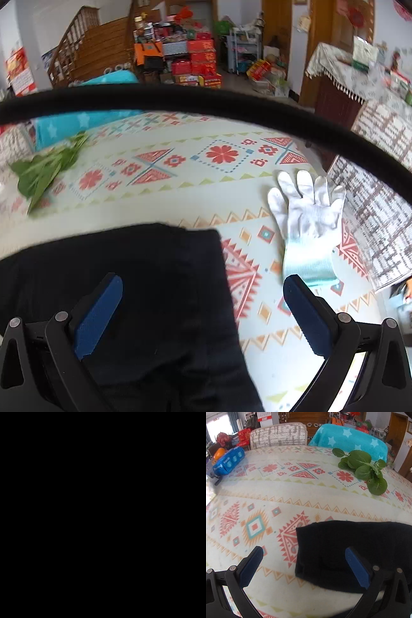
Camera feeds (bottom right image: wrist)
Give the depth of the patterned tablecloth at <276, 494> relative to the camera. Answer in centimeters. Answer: 22.5 centimeters.
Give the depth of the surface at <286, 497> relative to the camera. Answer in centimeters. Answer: 22.1 centimeters.
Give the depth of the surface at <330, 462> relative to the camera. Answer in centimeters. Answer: 30.8 centimeters.
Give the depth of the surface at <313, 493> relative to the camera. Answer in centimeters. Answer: 22.8 centimeters.
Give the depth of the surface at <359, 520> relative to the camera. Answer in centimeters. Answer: 19.5 centimeters.
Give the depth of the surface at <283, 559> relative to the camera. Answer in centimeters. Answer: 15.3 centimeters.
